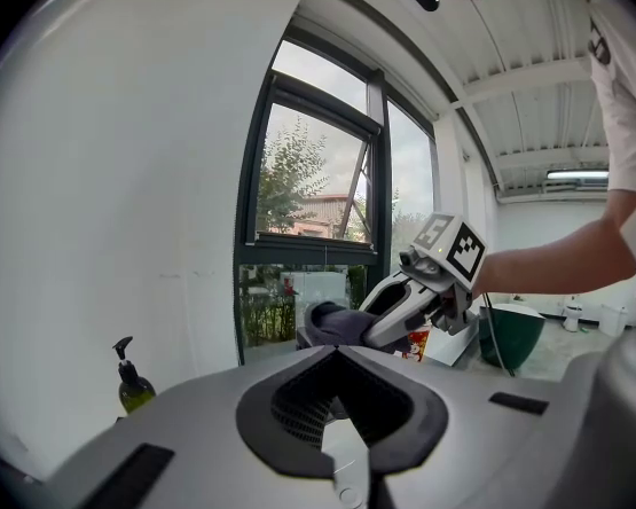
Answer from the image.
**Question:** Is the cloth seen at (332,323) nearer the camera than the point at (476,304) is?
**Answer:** Yes.

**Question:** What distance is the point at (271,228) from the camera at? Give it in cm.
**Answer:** About 72.6 centimetres.

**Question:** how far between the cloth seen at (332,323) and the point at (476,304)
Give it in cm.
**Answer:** About 256.7 centimetres.

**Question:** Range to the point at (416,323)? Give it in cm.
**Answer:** About 17.0 centimetres.

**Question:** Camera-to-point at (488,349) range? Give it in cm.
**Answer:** About 120.0 centimetres.

